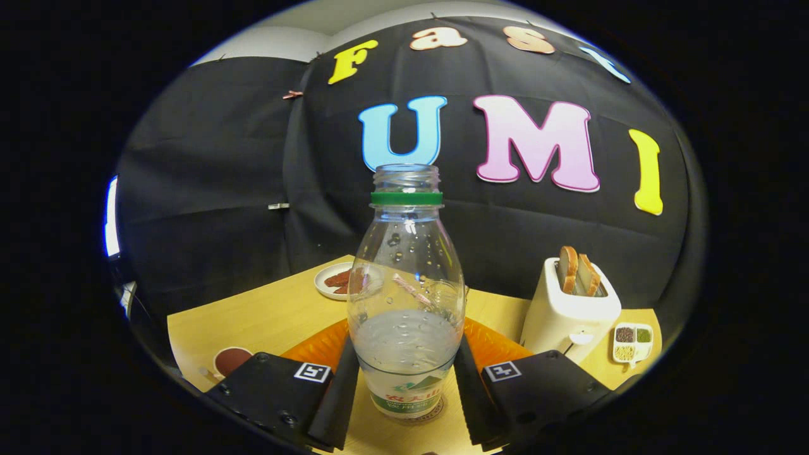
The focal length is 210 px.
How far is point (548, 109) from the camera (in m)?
0.343
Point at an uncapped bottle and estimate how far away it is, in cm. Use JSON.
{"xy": [407, 297], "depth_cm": 8.4}
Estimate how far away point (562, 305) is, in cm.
18.1
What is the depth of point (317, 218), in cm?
90.9
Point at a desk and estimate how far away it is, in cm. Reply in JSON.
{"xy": [265, 316], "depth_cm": 36.4}
